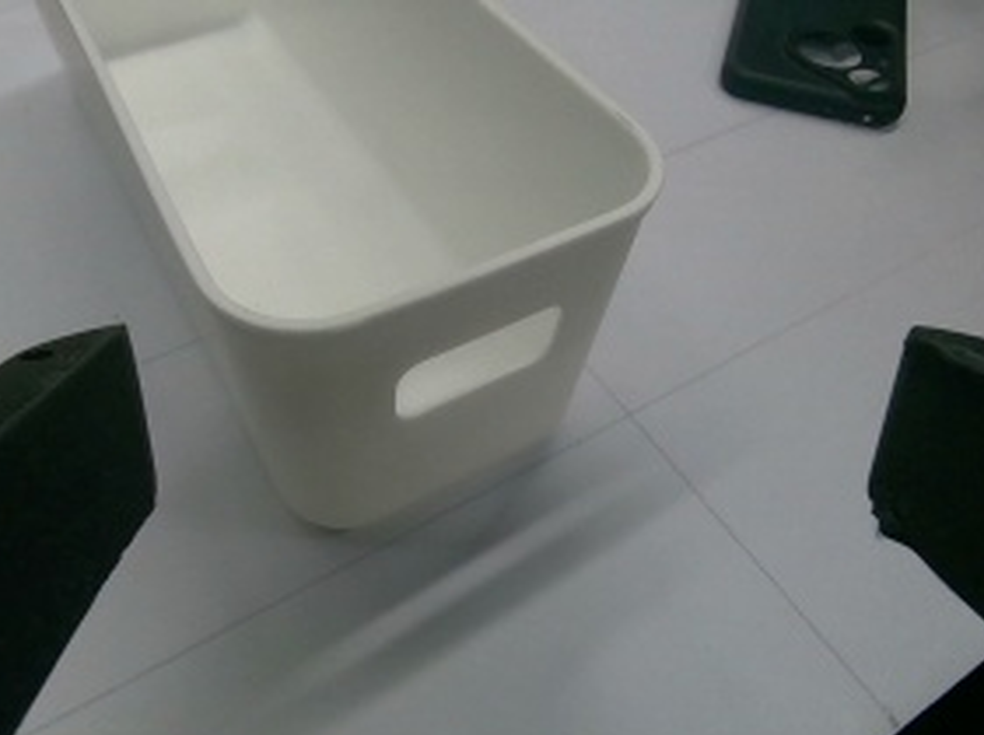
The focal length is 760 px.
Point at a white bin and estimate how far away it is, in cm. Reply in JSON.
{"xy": [397, 183], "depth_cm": 28.2}
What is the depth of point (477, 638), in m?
0.195
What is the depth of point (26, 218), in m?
0.272
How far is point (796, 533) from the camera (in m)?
0.216
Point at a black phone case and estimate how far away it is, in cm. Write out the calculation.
Pixel: (814, 57)
Edges: (726, 63), (905, 63)
Apparent size = 905 - 726 = 179 px
True size: about 8.1 cm
Depth = focal length * true size / apparent size = 760 * 8.1 / 179 = 34.4 cm
